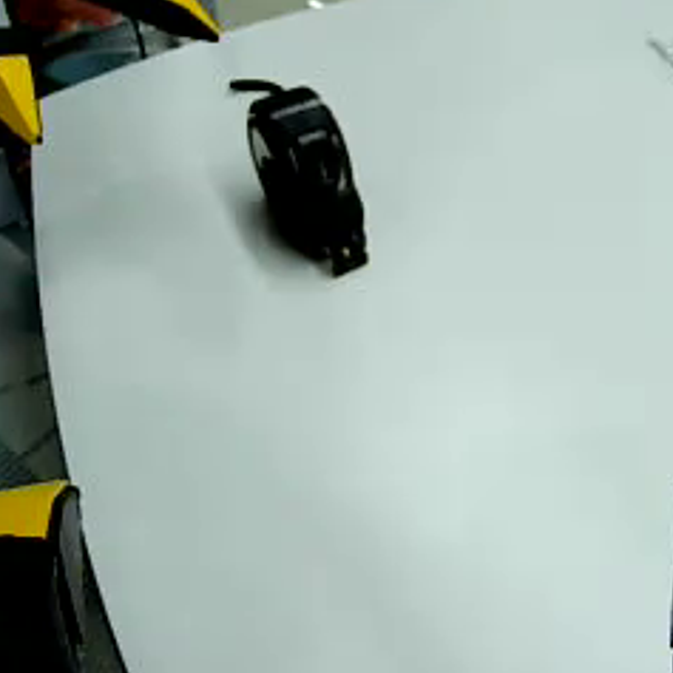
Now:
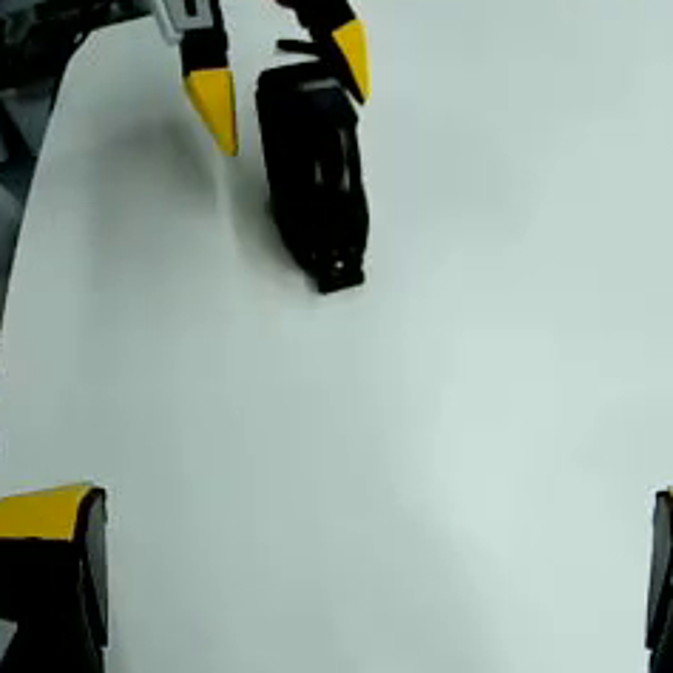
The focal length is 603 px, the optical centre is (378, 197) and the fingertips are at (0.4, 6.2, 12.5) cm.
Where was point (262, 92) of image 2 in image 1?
[254, 124]
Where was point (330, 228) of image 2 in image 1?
[334, 222]
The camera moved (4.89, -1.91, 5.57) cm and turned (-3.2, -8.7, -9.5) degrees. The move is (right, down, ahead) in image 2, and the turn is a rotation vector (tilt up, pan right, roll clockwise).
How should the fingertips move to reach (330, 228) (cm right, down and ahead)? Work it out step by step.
In image 1: (334, 222)
Lens distortion: small
Corrected for the turn = (334, 222) rotated by (3.2, 8.7, 9.5) degrees = (425, 188)
Parallax in x = 425 - 330 = 95 px
Pixels from centre = 425 - 378 = 47 px
Depth = (focal length * move right - pixels from centre * move ahead) / parallax = (603 * 4.89 - 47 * 5.57) / 95 = (2948.67 - 261.79) / 95 = 2686.88 / 95 = 28.3 cm
Right of the camera = (x - centre x) * depth / focal length = (330 - 378) * 28.3 / 603 = -2.3 cm
Down from the camera = (y - centre y) * depth / focal length = (228 - 197) * 28.3 / 603 = 1.5 cm
From the fingertips = (right, down, depth) - fingertips = (-2.3, 1.5, 28.3) - (0.4, 6.2, 12.5) = (-2.7, -4.7, 15.8) cm
Between the fingers? no
